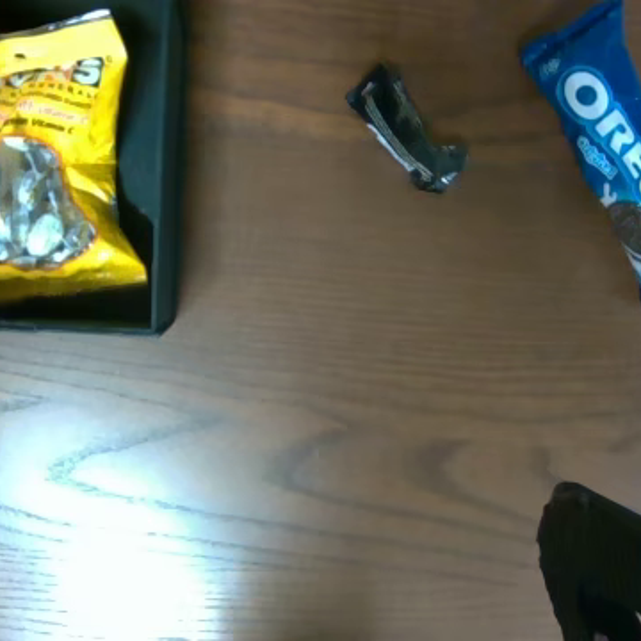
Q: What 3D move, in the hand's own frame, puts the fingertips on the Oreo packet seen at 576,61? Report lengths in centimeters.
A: In the end effector's own frame, reaching the Oreo packet seen at 576,61 takes a move of 18.4 centimeters to the right, 6.8 centimeters up and 29.4 centimeters forward.
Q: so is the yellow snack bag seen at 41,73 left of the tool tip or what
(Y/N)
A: Y
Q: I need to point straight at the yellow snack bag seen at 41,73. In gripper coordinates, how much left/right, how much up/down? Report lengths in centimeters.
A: Go 11.4 centimeters to the left and 6.2 centimeters up.
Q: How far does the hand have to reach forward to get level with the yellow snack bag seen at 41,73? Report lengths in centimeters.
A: The yellow snack bag seen at 41,73: 25.3 centimeters.
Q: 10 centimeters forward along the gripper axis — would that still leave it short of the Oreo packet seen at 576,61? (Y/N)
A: Y
